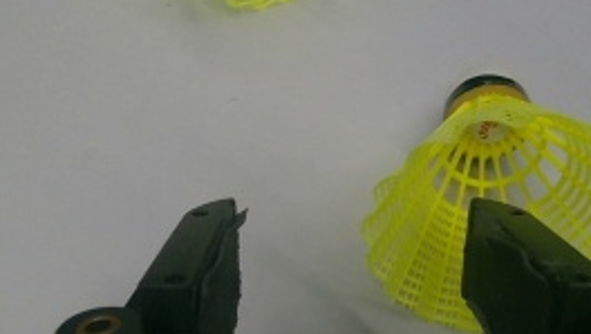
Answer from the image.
Q: I need to know which is nearer the camera, the spot at (92,184) or the spot at (401,294).
A: spot at (401,294)
Q: Roughly how far is the spot at (137,319) from the spot at (401,294) in the actual scene in meters?
A: 0.079
Q: Say the depth of the spot at (274,135). Give it in meters.
A: 0.164
Q: is the spot at (137,319) closer than 0.026 m to the camera
Reply YES or NO.
A: NO
Q: Measure how far the spot at (92,184) and the spot at (500,70) are from each other. Give it in meters.
A: 0.152
Q: What's the z-distance of the spot at (52,117) from the camera in meters?
A: 0.165
Q: Between the spot at (500,70) and the spot at (283,149), what's closest to the camera?
A: spot at (283,149)
